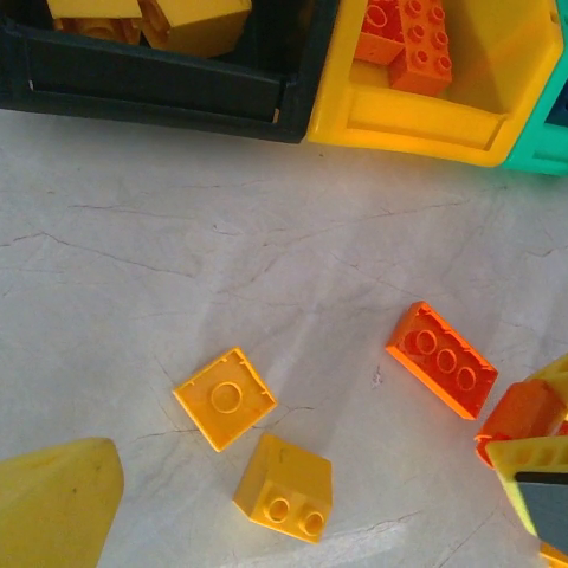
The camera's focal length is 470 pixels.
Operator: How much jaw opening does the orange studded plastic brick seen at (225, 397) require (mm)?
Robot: About 31 mm across.
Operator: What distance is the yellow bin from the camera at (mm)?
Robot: It's 248 mm away.
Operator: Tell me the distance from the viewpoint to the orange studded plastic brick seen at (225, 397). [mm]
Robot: The orange studded plastic brick seen at (225, 397) sits about 194 mm away.
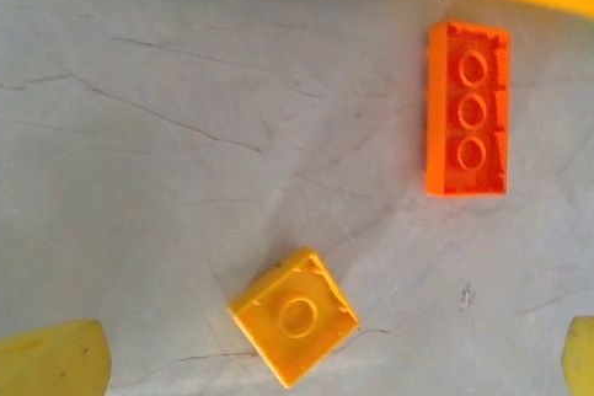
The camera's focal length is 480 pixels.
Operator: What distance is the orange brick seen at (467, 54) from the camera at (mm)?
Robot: It's 179 mm away.
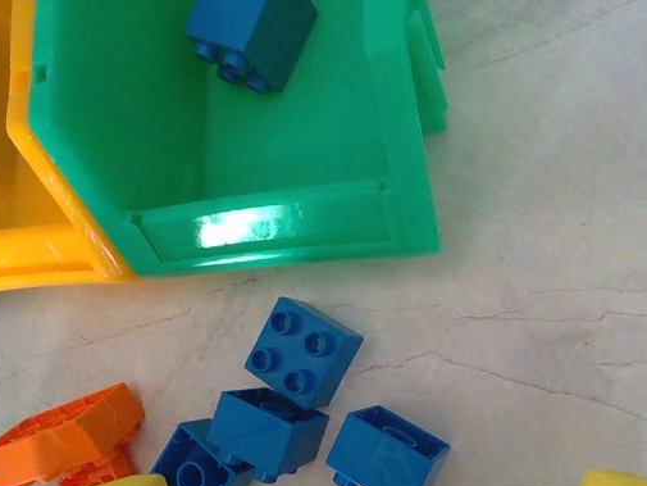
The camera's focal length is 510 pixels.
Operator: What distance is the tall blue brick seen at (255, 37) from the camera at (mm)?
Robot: It's 190 mm away.
